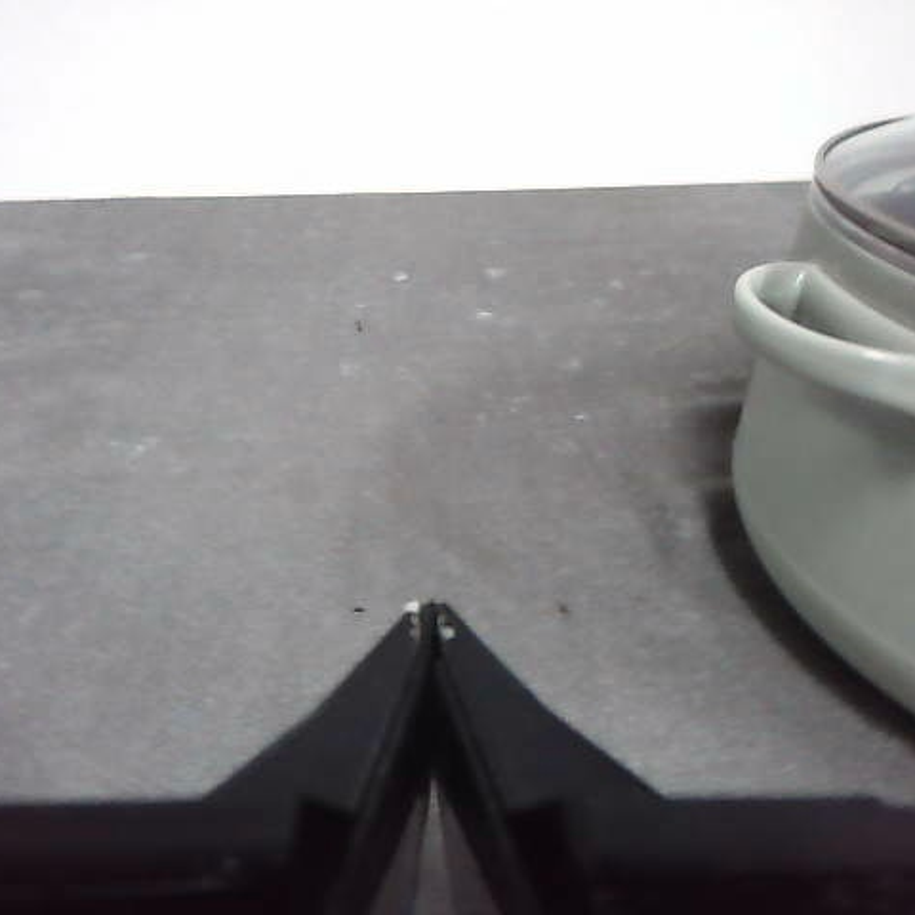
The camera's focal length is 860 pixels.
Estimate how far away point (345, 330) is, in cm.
50.4
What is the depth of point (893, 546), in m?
0.234
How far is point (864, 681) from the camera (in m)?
0.281
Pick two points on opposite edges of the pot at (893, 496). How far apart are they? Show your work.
True size ≈ 19.8 cm
Edge pixels: (878, 122), (878, 687)
Size in pixels = 687 − 122 = 565 px
